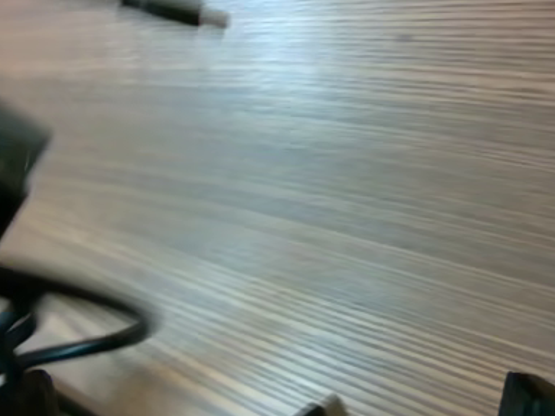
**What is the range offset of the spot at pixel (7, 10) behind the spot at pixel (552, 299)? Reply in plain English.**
It's 18.9 cm deeper.

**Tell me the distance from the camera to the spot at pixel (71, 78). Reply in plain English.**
Its depth is about 38.4 cm.

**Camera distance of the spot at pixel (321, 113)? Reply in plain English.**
Maybe 26.7 cm.

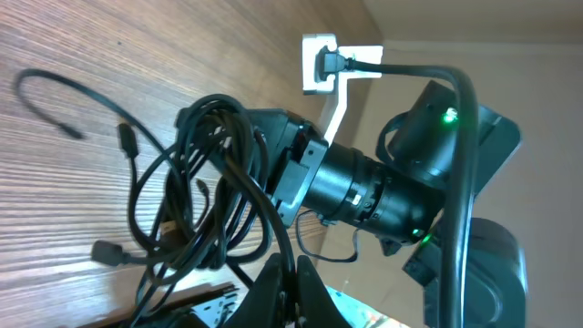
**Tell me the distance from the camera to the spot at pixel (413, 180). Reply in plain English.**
Its depth is about 23.0 cm.

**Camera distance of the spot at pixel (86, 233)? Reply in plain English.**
Maybe 36.7 cm.

